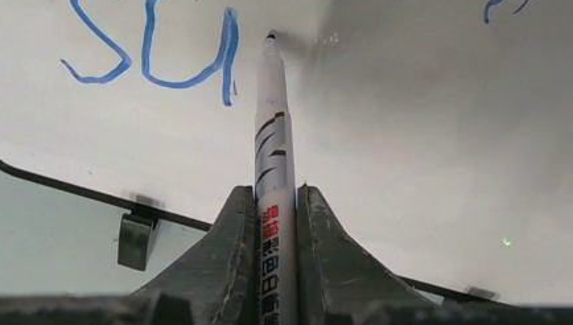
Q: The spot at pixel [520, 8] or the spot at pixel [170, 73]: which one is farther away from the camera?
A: the spot at pixel [170, 73]
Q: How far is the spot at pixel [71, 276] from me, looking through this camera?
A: 270 millimeters
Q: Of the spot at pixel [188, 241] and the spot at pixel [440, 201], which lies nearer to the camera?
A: the spot at pixel [440, 201]
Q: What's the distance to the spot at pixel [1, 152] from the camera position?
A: 247 millimeters
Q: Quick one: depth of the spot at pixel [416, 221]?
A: 223 millimeters
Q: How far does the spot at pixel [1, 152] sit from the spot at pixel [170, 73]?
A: 103 millimeters
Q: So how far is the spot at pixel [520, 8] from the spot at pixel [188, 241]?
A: 180 millimeters
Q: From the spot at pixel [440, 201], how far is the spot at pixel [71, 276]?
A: 174 millimeters
